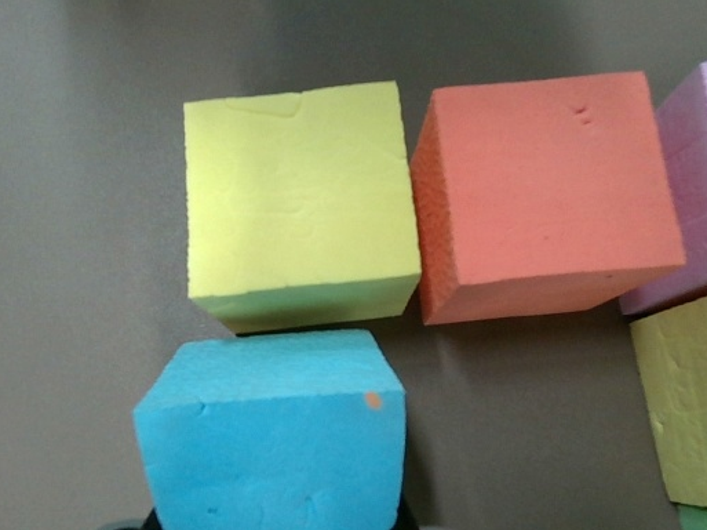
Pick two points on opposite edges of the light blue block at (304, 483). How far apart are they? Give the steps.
Actual size ≈ 5.5 cm
Edges: (149, 483), (400, 483)
Size in pixels = 400 − 149 = 251 px
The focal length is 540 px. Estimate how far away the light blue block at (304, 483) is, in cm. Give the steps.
Distance = focal length × actual size ÷ size in pixels = 540 × 5.5 ÷ 251 = 11.8 cm
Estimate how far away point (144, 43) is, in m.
0.227
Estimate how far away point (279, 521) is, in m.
0.118
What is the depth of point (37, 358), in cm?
20.2
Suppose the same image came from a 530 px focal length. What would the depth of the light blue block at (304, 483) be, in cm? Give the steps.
Distance = focal length × actual size ÷ size in pixels = 530 × 5.5 ÷ 251 = 11.6 cm
